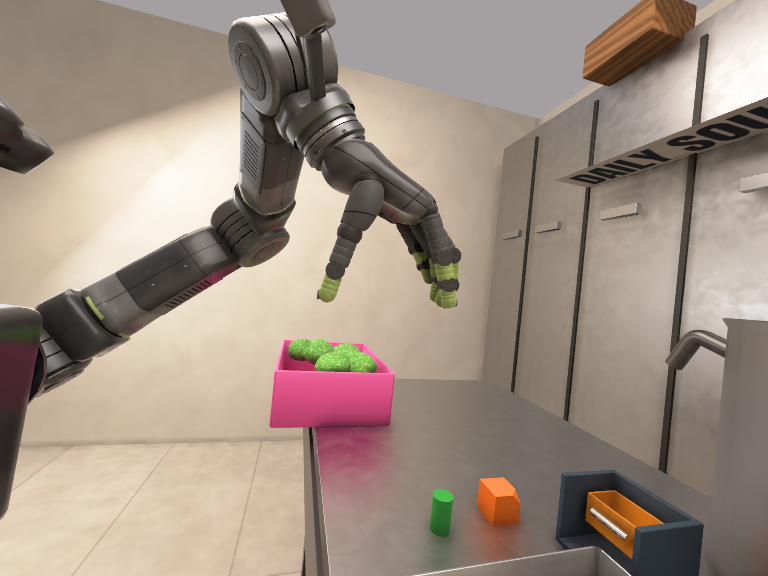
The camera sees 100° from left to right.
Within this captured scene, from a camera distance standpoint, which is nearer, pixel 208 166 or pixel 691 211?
pixel 691 211

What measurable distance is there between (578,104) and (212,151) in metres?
2.522

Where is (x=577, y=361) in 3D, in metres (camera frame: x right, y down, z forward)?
(1.135, 0.431, 1.890)

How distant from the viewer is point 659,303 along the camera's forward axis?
1.491 meters

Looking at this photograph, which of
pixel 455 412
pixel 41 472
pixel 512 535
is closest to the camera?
pixel 512 535

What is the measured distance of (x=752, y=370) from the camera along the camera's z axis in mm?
478

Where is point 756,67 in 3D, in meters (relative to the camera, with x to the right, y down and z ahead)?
(1.430, -0.847, 1.237)

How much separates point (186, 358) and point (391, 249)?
1.757m

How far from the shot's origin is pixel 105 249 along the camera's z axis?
2205mm

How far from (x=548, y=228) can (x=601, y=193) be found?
35.4 centimetres

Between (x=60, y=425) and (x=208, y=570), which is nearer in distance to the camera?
(x=208, y=570)

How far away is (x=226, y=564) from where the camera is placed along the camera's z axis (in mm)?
1405

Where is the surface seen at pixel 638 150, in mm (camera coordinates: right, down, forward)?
(1124, -607, 1424)

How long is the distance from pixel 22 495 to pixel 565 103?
14.663 feet

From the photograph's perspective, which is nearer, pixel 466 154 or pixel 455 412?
pixel 455 412

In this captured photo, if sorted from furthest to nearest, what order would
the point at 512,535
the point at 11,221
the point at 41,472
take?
the point at 11,221 > the point at 41,472 > the point at 512,535

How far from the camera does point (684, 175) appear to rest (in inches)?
56.72

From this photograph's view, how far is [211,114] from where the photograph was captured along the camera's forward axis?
7.703ft

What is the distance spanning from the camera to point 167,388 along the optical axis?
232.0cm

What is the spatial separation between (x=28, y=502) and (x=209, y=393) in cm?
96.1

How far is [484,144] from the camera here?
9.542ft

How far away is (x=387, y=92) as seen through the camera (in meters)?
2.672

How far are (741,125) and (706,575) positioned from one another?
4.794 ft
